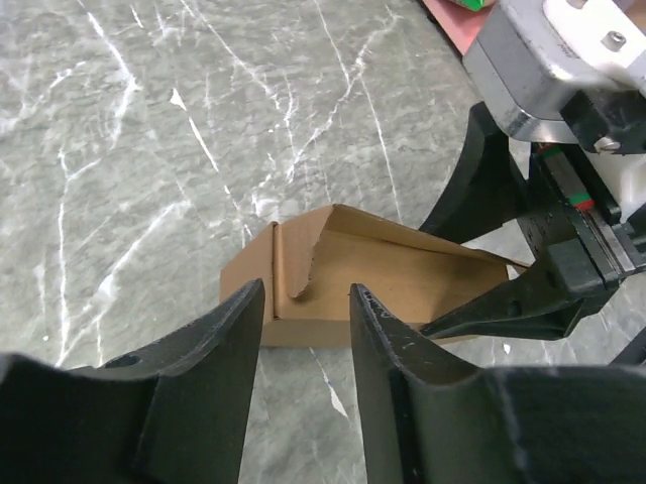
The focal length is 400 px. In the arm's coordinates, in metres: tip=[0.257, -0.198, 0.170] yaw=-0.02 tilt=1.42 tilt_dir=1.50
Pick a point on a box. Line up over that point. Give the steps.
Box: pixel (308, 257)
Where the gripper would land: (278, 325)
Gap right in the picture ≈ 0.005 m
Gap up in the picture ≈ 0.023 m
Picture right, in the arm's axes = (cos(yaw), sin(yaw)) = (cos(-0.02), sin(-0.02)) = (1.000, -0.020)
Picture up, in the arm's axes = (-sin(yaw), cos(yaw)) = (0.020, 1.000)
Move = gap right · picture right + gap up · picture up = 0.005 · (1.000, -0.020) + 0.023 · (0.020, 1.000) = (0.005, 0.023) m
Goal = tip + move = (0.257, -0.198) + (0.005, 0.023) = (0.262, -0.175) m
Distance to move = √(0.005² + 0.023²) = 0.024 m
Already lined up (within 0.02 m)? 0.024 ≥ 0.02, so no
